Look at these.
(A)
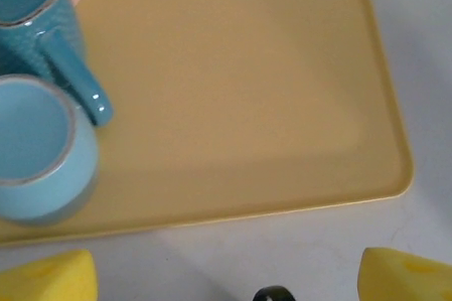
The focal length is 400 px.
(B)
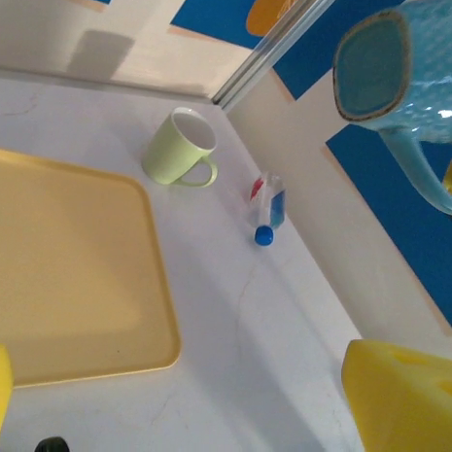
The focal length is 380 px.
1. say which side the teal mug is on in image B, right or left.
Right.
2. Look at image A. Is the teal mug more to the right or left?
Left.
